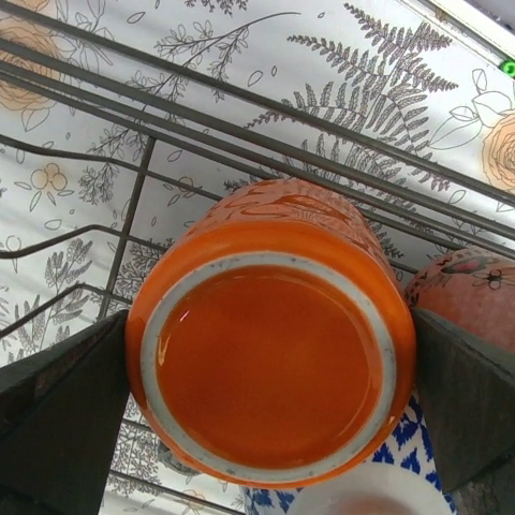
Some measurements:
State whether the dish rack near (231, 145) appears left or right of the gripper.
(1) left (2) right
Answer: 1
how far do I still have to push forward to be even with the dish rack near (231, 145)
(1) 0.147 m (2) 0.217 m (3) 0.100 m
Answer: 3
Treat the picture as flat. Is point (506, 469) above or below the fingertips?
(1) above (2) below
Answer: 2
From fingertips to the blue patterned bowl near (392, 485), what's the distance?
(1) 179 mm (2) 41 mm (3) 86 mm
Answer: 3
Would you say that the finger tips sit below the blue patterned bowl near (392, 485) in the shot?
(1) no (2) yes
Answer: 1
